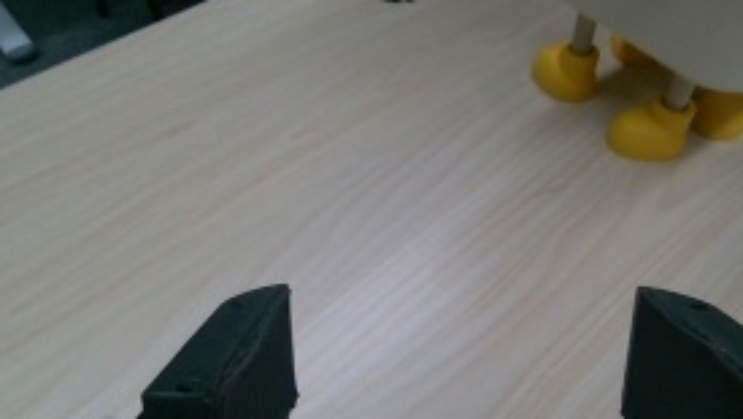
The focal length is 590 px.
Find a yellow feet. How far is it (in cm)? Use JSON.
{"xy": [652, 125], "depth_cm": 34.2}
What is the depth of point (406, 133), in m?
0.360
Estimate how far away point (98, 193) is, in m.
0.330
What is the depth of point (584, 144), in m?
0.357
